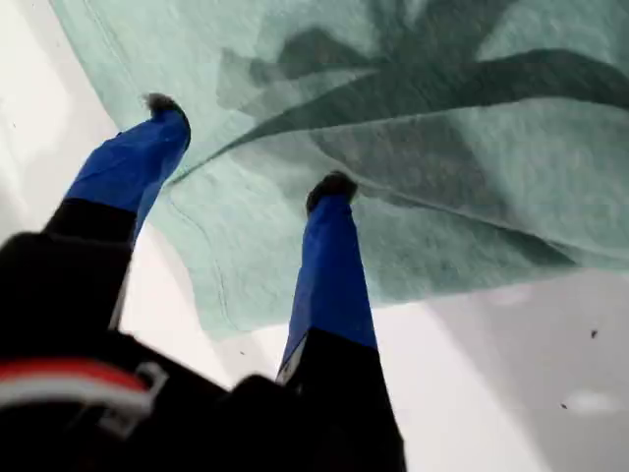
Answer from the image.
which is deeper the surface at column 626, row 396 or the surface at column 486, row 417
surface at column 486, row 417

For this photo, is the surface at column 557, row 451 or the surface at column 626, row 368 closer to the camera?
surface at column 626, row 368

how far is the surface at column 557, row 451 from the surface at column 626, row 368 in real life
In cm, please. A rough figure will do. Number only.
5

